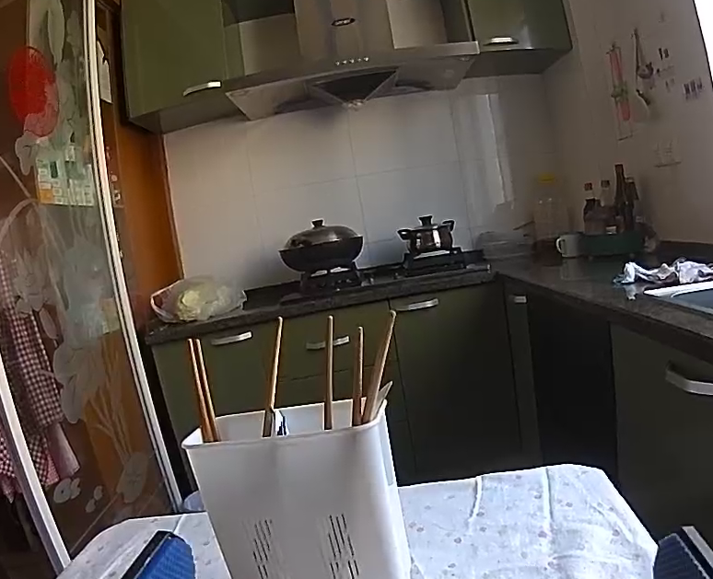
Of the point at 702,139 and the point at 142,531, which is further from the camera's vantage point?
the point at 702,139

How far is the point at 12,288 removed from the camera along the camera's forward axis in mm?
1238

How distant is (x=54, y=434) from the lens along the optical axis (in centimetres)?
129.2

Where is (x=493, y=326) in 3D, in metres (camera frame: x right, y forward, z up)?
(0.480, 1.961, -0.125)

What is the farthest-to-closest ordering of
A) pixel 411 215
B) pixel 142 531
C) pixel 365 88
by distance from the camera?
pixel 411 215 > pixel 365 88 > pixel 142 531

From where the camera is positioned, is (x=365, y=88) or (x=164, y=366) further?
(x=365, y=88)

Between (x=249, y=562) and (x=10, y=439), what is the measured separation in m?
1.002

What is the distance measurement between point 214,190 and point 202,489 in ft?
7.386

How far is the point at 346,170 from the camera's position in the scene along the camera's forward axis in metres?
2.476

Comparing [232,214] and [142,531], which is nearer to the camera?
[142,531]

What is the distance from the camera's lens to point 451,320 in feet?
6.432

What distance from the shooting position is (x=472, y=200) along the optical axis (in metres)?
2.482

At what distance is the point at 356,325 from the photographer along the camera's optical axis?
196.9 centimetres

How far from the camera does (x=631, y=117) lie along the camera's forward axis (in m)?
1.806

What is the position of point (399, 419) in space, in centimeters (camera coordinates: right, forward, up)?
(15.3, 201.6, -46.8)

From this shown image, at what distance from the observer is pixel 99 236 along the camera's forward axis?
1.799 metres

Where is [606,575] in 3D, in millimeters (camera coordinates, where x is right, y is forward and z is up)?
(189, 361, -214)

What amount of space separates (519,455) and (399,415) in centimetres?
49.7

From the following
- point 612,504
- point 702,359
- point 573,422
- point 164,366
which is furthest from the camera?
point 164,366

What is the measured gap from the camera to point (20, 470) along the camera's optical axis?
3.589ft

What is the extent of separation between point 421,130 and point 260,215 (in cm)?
80.0

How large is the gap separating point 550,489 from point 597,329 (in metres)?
0.675

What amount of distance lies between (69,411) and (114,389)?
1.028 feet
